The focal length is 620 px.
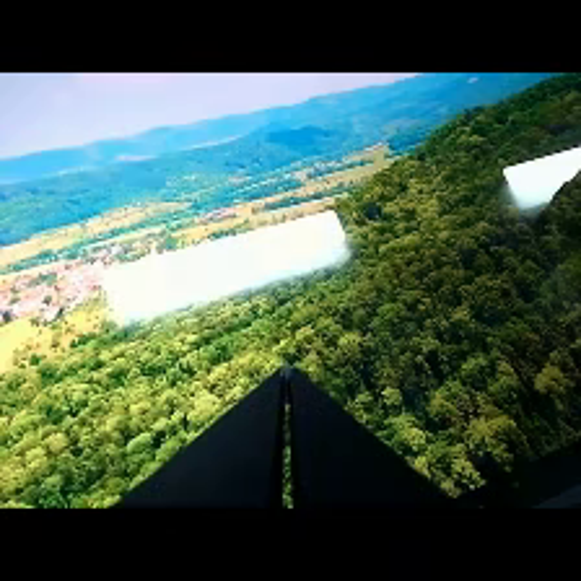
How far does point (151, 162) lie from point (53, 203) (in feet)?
0.289

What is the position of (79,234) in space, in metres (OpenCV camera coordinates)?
(-0.153, -0.052, 0.496)

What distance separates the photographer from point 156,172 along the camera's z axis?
525 mm

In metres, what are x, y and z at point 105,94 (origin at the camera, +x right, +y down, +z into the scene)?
(-0.143, -0.177, 0.536)

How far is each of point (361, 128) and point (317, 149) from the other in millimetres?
50

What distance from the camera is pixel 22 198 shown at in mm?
498

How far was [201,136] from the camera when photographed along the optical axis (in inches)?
21.34

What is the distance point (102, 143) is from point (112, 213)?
6.5 cm

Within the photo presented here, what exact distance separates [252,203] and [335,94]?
0.144m

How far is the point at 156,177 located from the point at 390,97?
0.782 feet

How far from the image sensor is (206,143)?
541mm

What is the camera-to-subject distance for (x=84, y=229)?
0.498m

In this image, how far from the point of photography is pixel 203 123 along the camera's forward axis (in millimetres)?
547

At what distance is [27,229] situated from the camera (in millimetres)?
491

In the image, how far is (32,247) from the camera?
487 millimetres

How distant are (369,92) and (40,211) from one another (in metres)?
0.319

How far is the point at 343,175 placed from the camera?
55.4 cm

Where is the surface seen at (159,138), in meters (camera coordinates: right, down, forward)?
(-0.096, -0.138, 0.534)
